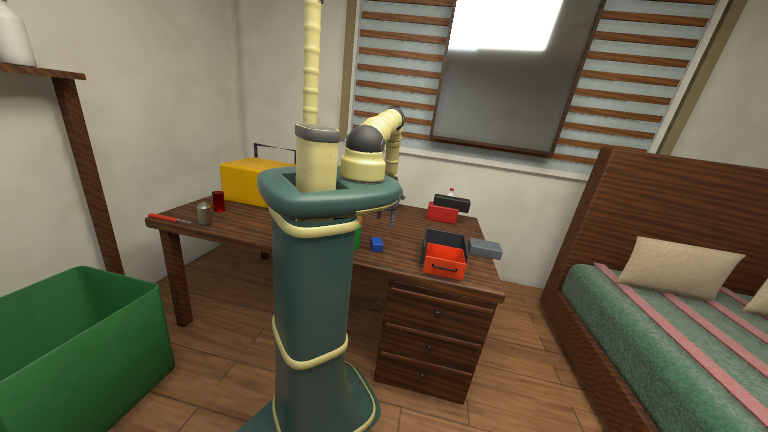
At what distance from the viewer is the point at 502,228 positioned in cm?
266.4

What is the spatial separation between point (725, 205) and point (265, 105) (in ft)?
12.133

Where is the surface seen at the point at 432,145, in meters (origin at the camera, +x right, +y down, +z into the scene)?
(0.446, -0.649, 2.499)

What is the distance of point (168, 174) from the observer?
210.9cm

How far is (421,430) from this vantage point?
139.3cm

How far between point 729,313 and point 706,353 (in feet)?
2.080

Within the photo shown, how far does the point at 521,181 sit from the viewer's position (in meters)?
2.486

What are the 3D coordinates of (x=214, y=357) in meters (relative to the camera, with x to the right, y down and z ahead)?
(-1.015, 0.848, 1.627)

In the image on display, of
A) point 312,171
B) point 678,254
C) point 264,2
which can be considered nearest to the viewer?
point 312,171

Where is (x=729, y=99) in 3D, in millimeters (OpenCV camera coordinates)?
(2572, -867, 2021)

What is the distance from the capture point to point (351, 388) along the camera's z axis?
1.144 metres

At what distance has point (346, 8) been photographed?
2286 millimetres

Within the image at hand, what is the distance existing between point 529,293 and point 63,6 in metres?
3.804

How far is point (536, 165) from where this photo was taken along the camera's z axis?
239.2cm

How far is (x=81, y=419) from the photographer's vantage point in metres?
1.106

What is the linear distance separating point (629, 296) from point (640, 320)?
0.234 meters

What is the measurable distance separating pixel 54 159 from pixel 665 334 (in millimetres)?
3354

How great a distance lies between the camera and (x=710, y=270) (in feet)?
5.405

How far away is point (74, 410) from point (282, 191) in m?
1.342

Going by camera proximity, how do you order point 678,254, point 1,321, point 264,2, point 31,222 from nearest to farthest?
point 1,321 → point 31,222 → point 678,254 → point 264,2

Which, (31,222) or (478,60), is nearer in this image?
(31,222)

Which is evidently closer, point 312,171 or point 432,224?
point 312,171

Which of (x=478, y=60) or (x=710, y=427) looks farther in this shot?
(x=478, y=60)
